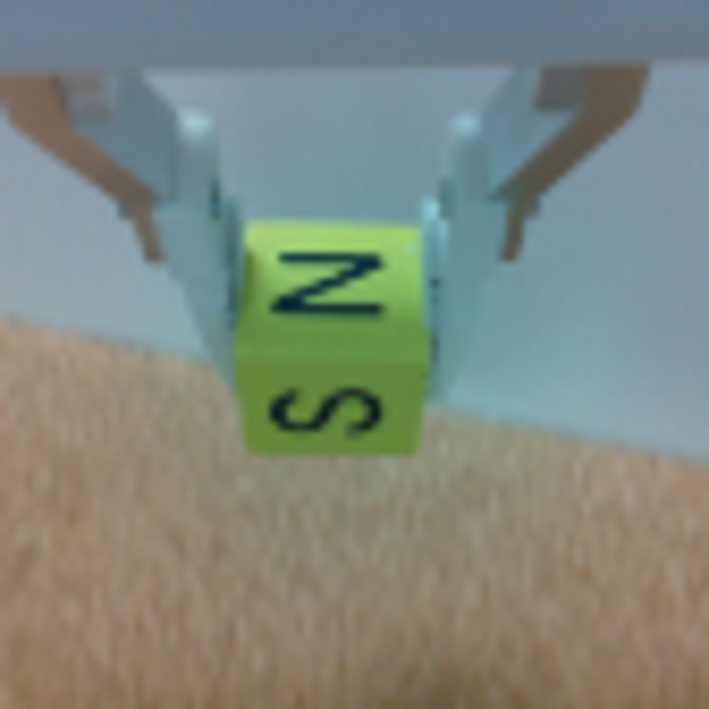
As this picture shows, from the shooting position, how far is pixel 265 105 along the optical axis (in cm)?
34.0

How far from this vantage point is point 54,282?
38.3cm

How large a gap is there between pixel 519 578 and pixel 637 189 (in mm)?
148

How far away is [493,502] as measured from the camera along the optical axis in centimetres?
35.4

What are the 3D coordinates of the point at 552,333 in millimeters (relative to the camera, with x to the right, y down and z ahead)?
(77, -9, 359)

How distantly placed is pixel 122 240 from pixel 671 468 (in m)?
0.248

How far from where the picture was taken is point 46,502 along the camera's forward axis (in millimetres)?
331

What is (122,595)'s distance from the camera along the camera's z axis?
306 mm

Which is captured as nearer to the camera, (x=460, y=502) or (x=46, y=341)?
(x=460, y=502)

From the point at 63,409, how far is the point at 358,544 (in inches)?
5.31

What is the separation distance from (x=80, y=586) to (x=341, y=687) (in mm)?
96

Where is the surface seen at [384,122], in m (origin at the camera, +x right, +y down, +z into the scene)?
(0.008, -0.088, 0.335)

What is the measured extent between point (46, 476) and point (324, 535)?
109mm

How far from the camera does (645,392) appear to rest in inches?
14.52

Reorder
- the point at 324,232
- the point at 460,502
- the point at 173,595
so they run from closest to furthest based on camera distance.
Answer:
the point at 324,232, the point at 173,595, the point at 460,502

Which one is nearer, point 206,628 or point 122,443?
point 206,628

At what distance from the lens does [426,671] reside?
0.297m

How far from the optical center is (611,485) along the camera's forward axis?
0.367m

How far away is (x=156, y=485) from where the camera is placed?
343 mm

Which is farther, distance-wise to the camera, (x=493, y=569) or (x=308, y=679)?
(x=493, y=569)

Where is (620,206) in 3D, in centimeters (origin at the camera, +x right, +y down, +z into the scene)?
(9.4, -5.4, 32.5)

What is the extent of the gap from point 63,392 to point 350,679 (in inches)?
6.76

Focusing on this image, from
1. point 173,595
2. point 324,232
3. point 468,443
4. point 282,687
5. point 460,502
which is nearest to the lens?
point 324,232
